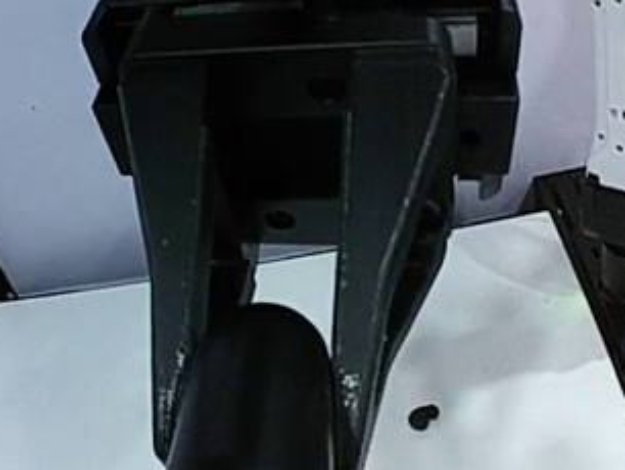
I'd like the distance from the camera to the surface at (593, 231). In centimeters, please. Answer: 56.7cm
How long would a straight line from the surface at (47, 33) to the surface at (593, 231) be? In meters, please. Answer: 0.582m
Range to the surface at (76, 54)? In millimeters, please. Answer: 715mm
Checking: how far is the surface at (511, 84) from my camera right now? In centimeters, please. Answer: 15.7cm
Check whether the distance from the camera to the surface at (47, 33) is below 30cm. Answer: no
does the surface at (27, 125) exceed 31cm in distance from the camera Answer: yes
